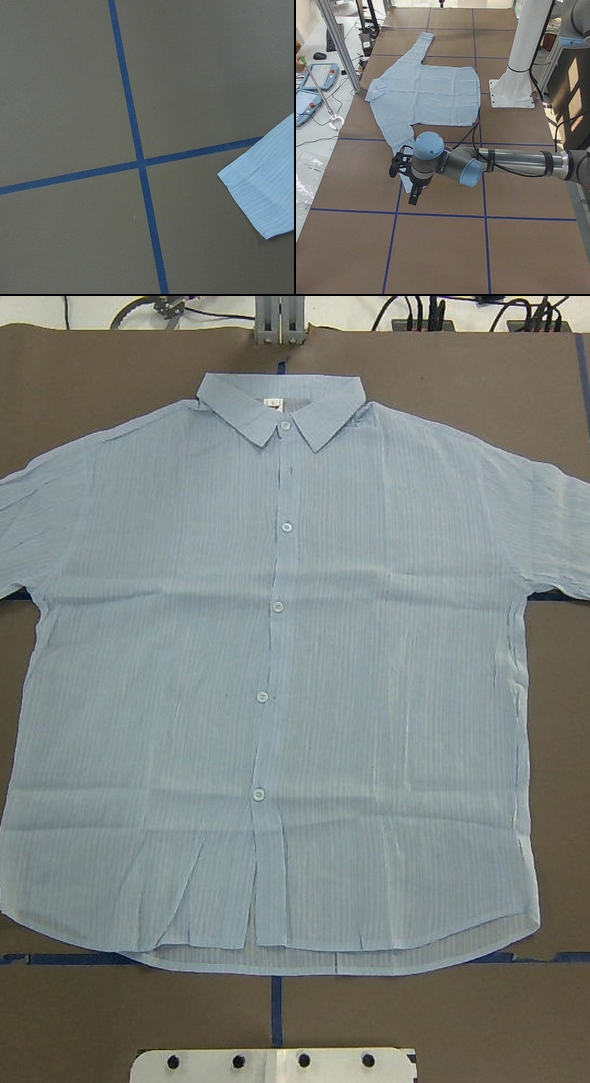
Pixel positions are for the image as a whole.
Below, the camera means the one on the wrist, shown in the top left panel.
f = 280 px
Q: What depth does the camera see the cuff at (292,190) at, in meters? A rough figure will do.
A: Approx. 0.36 meters
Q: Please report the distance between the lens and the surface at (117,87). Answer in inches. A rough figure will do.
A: Approx. 16 inches
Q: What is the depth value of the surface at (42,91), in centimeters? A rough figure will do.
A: Approx. 40 centimeters
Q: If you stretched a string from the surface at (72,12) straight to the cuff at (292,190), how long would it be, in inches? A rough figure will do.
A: Approx. 16 inches
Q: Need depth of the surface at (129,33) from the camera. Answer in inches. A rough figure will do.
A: Approx. 16 inches
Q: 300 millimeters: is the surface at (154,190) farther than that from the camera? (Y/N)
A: Y
